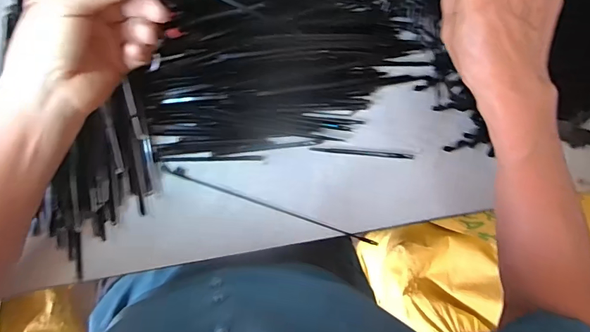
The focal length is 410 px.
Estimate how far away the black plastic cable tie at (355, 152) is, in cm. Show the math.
Edge pixels: (309, 148), (413, 156)
Physical span ≈ 9.6 cm
Span in the image = √((413 - 309)² + (156 - 148)²) = 104 px
Depth = focal length × physical span / span in the image = 410 × 9.6 / 104 = 37.8 cm
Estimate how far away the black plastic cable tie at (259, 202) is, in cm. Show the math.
Edge pixels: (160, 166), (371, 244)
Physical span ≈ 19.9 cm
Span in the image = √((371 - 160)² + (244 - 166)²) = 225 px
Depth = focal length × physical span / span in the image = 410 × 19.9 / 225 = 36.3 cm
